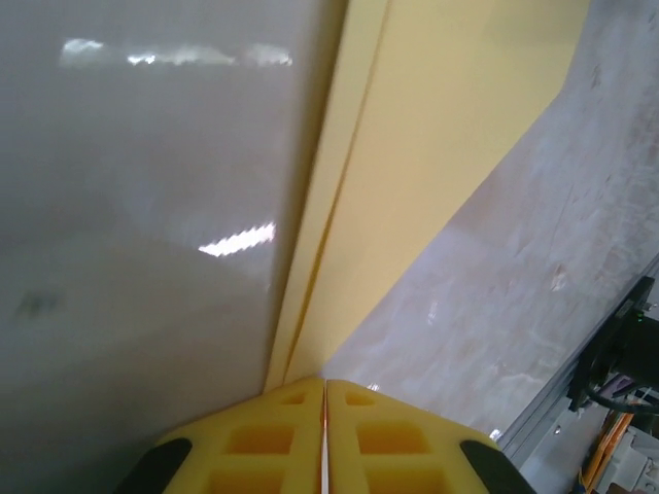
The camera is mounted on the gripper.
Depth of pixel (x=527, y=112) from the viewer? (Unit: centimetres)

12.0 centimetres

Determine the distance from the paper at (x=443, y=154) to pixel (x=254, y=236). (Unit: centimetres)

5.4 centimetres

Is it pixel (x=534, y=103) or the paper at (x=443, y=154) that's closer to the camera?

The paper at (x=443, y=154)

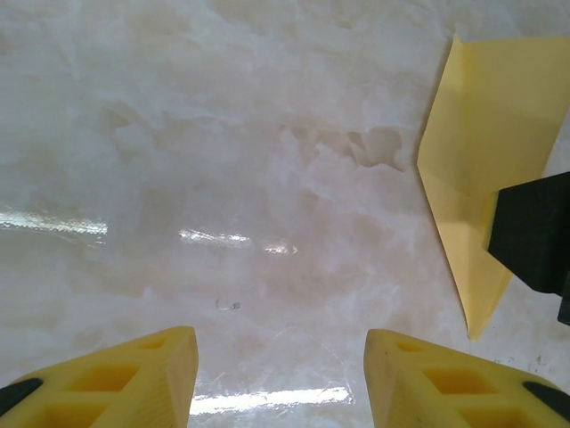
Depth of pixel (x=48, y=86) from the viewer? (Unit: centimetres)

15.7 centimetres

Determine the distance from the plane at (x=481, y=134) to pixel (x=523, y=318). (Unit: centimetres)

14.1 centimetres

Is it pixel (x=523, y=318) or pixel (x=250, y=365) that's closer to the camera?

Pixel (x=250, y=365)

